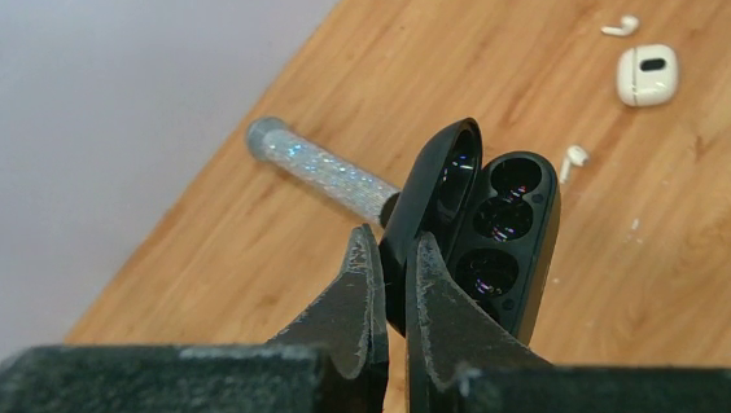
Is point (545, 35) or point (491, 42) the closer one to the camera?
point (545, 35)

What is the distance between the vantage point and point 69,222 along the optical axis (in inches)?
25.89

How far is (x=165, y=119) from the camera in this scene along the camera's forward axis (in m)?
0.672

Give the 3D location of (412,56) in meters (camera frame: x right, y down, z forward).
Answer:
(0.053, -0.165, 0.606)

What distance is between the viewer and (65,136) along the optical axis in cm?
61.5

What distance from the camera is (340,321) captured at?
3.48 inches

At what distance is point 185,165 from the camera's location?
0.711m

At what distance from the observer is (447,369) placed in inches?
2.65

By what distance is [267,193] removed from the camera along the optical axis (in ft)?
2.072

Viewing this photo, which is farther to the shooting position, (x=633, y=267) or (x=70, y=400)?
(x=633, y=267)

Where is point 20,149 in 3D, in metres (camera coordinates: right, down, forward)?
(-0.354, -0.060, 0.595)

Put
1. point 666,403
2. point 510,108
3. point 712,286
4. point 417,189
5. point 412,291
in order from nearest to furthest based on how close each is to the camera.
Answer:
1. point 666,403
2. point 412,291
3. point 417,189
4. point 712,286
5. point 510,108

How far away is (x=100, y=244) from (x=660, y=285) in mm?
607

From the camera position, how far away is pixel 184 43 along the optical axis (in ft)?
2.119

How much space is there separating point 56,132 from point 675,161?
596 millimetres

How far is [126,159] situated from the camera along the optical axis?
0.665 m

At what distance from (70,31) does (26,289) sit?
0.971 feet

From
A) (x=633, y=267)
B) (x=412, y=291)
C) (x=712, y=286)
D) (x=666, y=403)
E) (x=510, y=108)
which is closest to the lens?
(x=666, y=403)

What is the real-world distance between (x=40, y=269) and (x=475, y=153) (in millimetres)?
648

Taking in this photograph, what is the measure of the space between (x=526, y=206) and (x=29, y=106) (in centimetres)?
58.7

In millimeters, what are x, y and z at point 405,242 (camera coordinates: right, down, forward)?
(10, 9, 135)

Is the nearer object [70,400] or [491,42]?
[70,400]

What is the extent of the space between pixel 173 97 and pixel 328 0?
23.6 cm
